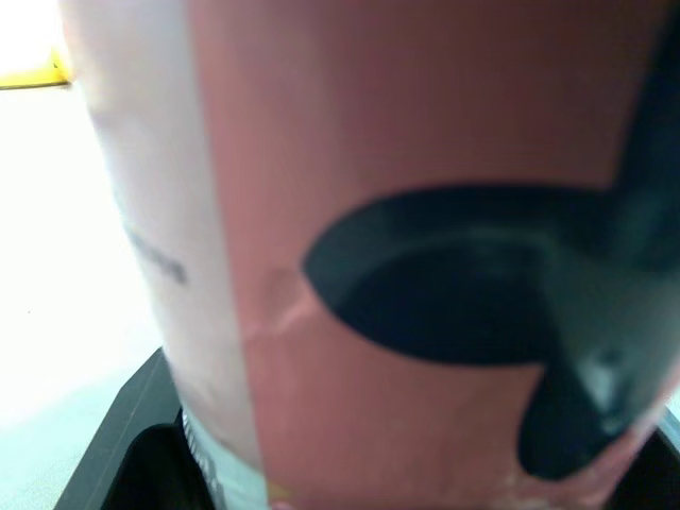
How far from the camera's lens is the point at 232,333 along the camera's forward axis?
0.054m

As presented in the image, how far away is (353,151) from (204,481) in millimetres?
59

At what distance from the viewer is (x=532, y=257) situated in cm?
4.7

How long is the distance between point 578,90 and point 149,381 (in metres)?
0.070

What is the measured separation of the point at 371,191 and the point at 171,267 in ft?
0.094

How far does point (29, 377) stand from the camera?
10.6 cm

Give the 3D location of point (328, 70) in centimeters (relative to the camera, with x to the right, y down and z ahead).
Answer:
(-0.1, -1.8, 4.0)

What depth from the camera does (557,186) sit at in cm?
4.4

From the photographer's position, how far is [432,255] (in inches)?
1.83

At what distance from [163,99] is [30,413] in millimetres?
93

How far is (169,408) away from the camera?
6.2 cm

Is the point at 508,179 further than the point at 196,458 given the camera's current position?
No

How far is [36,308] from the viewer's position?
0.128m

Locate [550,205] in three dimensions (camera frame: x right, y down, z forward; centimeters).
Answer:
(2.3, -0.5, 4.5)

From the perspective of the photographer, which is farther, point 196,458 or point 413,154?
point 196,458

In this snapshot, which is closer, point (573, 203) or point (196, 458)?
point (573, 203)

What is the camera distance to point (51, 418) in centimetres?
9.7

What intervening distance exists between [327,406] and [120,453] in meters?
0.029

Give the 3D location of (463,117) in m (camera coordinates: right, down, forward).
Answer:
(0.012, -0.014, 0.041)

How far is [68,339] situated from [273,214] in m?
0.105

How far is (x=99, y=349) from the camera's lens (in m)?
0.116
